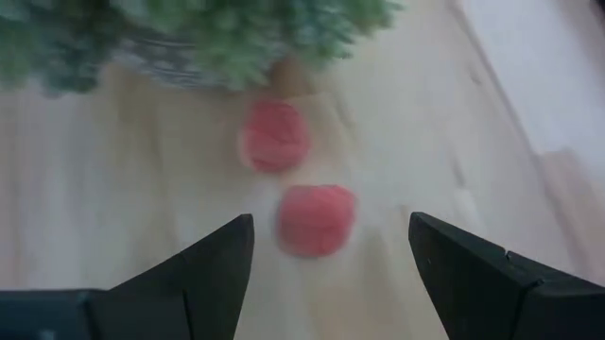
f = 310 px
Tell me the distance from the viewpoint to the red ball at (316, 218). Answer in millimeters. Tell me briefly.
In camera coordinates, the red ball at (316, 218) has a depth of 125 mm.

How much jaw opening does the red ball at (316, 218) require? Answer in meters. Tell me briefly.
The red ball at (316, 218) is approximately 0.032 m in width.

